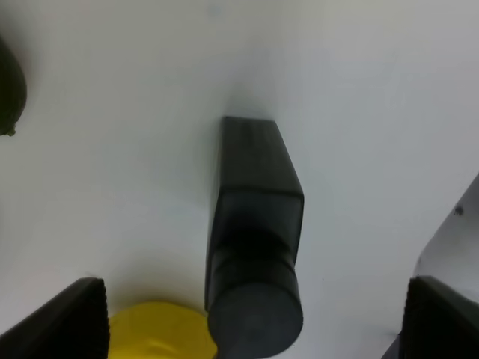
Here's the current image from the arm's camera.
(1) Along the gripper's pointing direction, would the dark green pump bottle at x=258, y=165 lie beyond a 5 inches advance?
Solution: no
